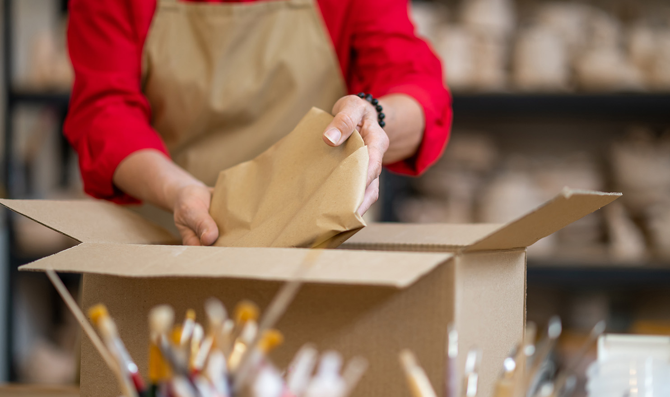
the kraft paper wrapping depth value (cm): 112
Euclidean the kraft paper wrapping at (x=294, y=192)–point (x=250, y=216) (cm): 7
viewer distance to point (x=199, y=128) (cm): 159
